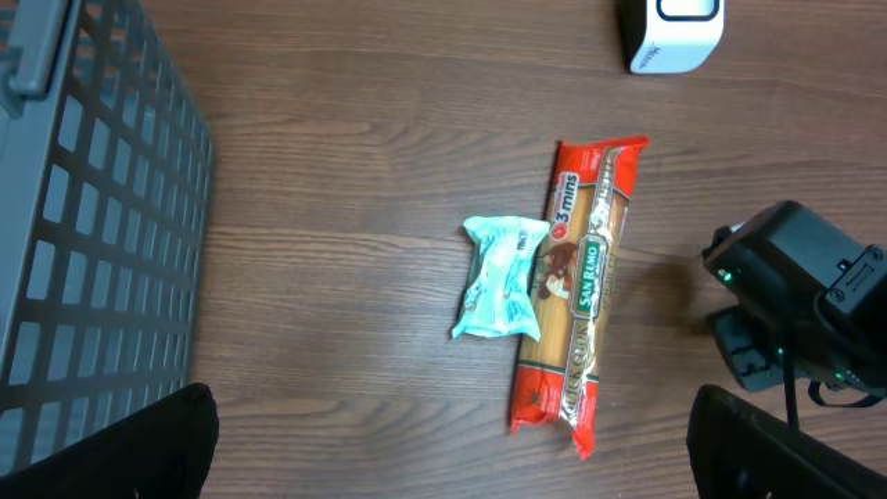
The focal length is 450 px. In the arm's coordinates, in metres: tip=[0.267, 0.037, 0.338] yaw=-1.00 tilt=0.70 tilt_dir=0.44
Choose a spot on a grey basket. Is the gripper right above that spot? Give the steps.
Grey basket: pixel (106, 153)
Spot straight below the gripper: (404, 369)
Error right in the picture ≈ -0.179 m
Error up in the picture ≈ 0.122 m
Picture right, in the arm's axes = (cos(yaw), sin(yaw)) = (cos(-1.00), sin(-1.00)) = (0.540, -0.841)
Picture up, in the arm's axes = (-sin(yaw), cos(yaw)) = (0.841, 0.540)
Move = error right × picture right + error up × picture up = -0.179 × (0.540, -0.841) + 0.122 × (0.841, 0.540) = (0.006, 0.216) m
New position = tip + move = (0.267, 0.037) + (0.006, 0.216) = (0.273, 0.253) m
Distance to move = √(0.006² + 0.216²) = 0.216 m
Lined up (within 0.02 m)? 0.216 ≥ 0.02, so no
